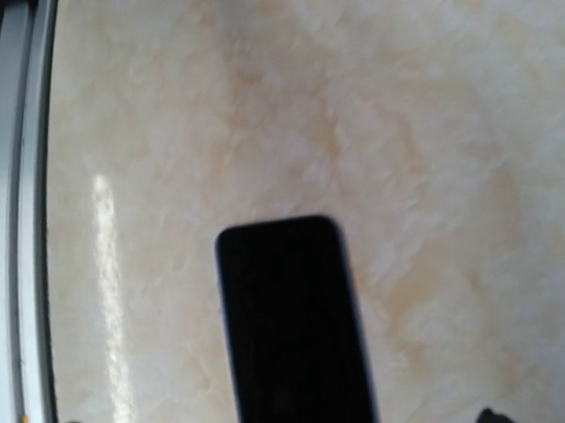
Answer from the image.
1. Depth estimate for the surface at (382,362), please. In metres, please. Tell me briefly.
Close to 0.238 metres.
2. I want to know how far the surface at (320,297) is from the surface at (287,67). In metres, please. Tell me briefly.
Roughly 0.160 metres in a straight line.
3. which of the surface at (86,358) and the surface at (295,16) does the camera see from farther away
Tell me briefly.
Probably the surface at (295,16).
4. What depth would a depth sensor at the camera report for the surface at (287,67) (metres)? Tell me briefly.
The depth is 0.304 metres.
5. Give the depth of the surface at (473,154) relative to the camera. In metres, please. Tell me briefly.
It's about 0.286 metres away.
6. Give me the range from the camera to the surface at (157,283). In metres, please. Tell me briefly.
0.249 metres or so.
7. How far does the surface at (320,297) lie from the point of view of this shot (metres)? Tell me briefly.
About 0.243 metres from the camera.
